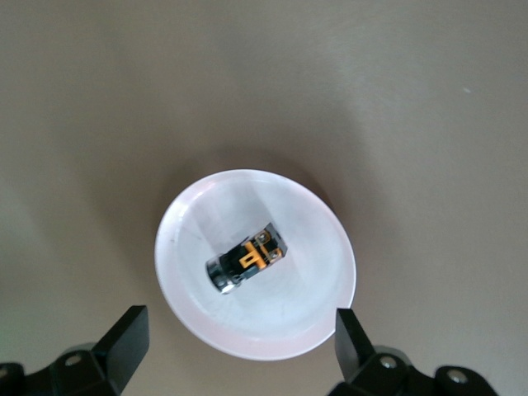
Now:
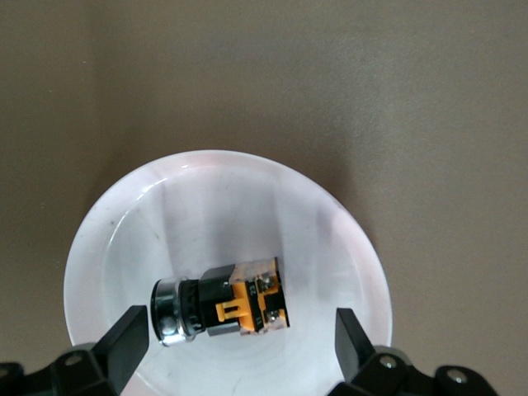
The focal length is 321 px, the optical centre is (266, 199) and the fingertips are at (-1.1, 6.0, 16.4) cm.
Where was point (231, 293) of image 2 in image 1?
[245, 250]
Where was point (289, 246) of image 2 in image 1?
[274, 213]
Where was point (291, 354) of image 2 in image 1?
[305, 277]
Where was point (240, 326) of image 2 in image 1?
[258, 266]
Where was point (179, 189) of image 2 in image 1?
[200, 206]
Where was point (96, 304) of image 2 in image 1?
[183, 292]
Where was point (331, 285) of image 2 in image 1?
[309, 225]
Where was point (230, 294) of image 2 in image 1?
[245, 251]
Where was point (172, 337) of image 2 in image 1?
[226, 287]
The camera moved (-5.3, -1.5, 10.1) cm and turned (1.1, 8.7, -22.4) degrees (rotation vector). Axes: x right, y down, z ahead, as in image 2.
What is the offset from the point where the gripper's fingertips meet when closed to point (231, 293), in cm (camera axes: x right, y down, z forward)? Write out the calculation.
Same point in image 1: (245, 250)
Lens distortion: small
With the camera's turn undone = (245, 250) rotated by (-1.1, -8.7, 22.4) degrees = (176, 236)
Shift in y = 236 − 293 = -57 px
Pixels from centre = 236 − 199 = 37 px
Depth = (focal length × move down − pixels from centre × move ahead) / shift = (321 × (-1.5) − 37 × 10.1) / (-57) = (-481.5 − 373.7) / (-57) = -855.2 / (-57) = 15.0 cm
Right of the camera = (x − centre x) × depth / focal length = (231 − 266) × 15.0 / 321 = -1.6 cm
Down from the camera = (y − centre y) × depth / focal length = (293 − 199) × 15.0 / 321 = 4.4 cm
From the fingertips = (right, down, depth) − fingertips = (-1.6, 4.4, 15.0) − (-1.1, 6.0, 16.4) = (-0.5, -1.6, -1.4) cm
Would the fingertips close on that exact spot? maybe
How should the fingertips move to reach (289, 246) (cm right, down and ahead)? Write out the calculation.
Same point in image 1: (274, 213)
Lens distortion: small
With the camera's turn undone = (274, 213) rotated by (-1.1, -8.7, 22.4) degrees = (219, 212)
Shift in x = 219 − 289 = -70 px
Pixels from centre = 219 − 266 = -47 px
Depth = (focal length × move right − pixels from centre × move ahead) / shift = (321 × (-5.3) − (-47) × 10.1) / (-70) = (-1701.3 − (-474.7)) / (-70) = -1226.6 / (-70) = 17.5 cm
Right of the camera = (x − centre x) × depth / focal length = (289 − 266) × 17.5 / 321 = 1.3 cm
Down from the camera = (y − centre y) × depth / focal length = (246 − 199) × 17.5 / 321 = 2.6 cm
From the fingertips = (right, down, depth) − fingertips = (1.3, 2.6, 17.5) − (-1.1, 6.0, 16.4) = (2.4, -3.4, 1.1) cm
Would the fingertips close on that exact spot? no
